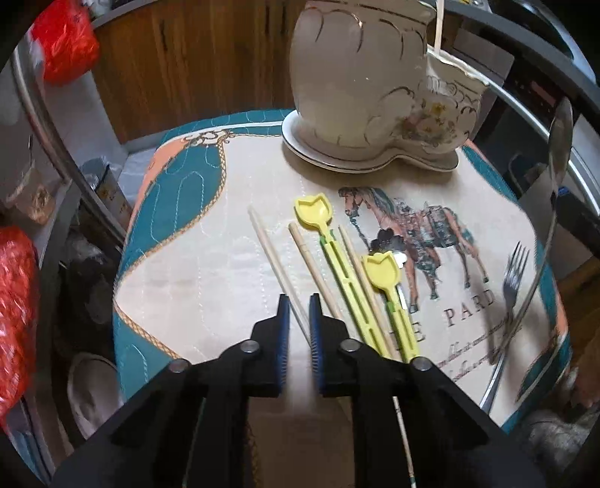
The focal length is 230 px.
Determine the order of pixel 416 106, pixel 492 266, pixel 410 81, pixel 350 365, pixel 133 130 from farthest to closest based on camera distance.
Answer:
pixel 133 130
pixel 492 266
pixel 416 106
pixel 410 81
pixel 350 365

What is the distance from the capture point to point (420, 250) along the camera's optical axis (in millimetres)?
155

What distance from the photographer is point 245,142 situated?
193mm

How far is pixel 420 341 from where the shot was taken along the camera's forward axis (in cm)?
12.2

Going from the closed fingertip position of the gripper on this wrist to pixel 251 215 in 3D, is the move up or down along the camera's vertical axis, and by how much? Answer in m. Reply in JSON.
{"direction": "up", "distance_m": 0.056}

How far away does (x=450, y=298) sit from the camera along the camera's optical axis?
0.14 metres

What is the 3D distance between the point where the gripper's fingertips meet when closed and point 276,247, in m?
0.04

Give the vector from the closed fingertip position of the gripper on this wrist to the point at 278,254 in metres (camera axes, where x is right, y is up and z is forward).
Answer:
(-0.012, 0.030, 0.014)

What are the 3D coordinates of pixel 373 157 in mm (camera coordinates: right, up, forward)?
(60, 70, 167)

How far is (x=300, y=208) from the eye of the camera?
0.526 feet

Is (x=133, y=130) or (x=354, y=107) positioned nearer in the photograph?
(x=354, y=107)

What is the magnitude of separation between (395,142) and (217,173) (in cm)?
15.0

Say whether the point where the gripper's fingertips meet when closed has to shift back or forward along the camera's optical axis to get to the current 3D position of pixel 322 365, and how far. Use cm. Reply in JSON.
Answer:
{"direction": "back", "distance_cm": 5.7}

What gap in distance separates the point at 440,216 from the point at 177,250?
20.9 centimetres

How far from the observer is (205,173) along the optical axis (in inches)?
6.75

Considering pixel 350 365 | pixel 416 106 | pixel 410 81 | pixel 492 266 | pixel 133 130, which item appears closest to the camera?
pixel 350 365

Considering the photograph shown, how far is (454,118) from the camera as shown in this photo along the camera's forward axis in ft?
0.42

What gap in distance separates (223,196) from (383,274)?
12.5 cm

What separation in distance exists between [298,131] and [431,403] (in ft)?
0.62

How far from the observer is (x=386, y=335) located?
4.83 inches

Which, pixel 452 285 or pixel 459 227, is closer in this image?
pixel 452 285

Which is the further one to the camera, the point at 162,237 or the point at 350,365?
the point at 162,237

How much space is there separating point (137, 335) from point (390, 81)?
0.685 feet

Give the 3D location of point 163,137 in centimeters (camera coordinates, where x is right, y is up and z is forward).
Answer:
(-15.6, 12.7, 21.4)

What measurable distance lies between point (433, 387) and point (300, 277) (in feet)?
0.32

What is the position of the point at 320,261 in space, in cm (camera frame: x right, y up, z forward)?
(1.5, -0.9, 14.5)

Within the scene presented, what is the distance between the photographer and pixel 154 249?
13.5 cm
